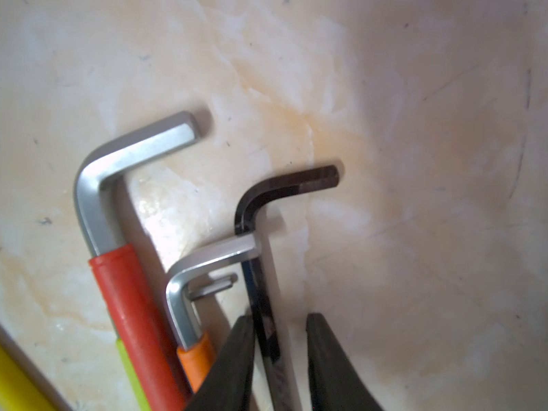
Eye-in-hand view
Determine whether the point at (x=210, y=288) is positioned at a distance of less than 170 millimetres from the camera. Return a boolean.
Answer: True
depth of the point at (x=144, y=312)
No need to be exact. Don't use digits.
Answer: Eighty-eight millimetres
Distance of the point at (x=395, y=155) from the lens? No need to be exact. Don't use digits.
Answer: Ninety millimetres
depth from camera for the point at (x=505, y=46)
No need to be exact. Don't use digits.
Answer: Eighty-six millimetres
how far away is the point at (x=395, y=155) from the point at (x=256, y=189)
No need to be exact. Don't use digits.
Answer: Fifty-six millimetres
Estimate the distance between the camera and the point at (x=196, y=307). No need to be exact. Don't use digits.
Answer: Ninety-seven millimetres
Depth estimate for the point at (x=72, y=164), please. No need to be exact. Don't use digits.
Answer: Eighty-nine millimetres
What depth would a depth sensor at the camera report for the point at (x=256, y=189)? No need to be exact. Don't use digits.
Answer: Eighty-eight millimetres
